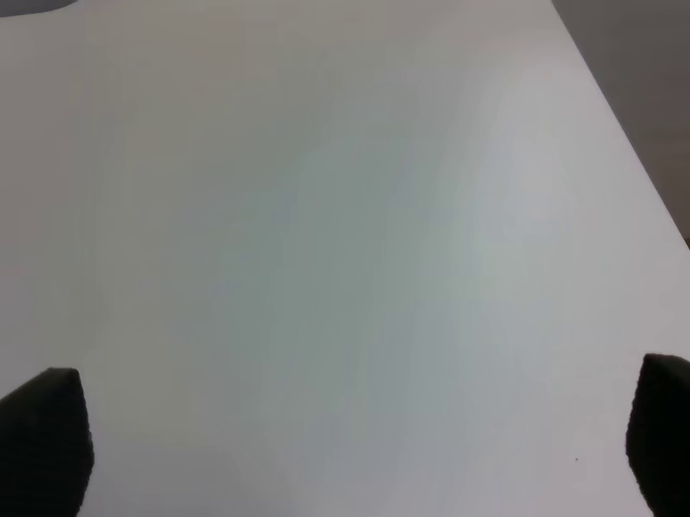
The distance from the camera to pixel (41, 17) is 52.9 cm.
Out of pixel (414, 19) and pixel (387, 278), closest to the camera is pixel (387, 278).
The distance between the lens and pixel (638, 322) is 35.0 cm.
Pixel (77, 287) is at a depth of 36.1 cm.
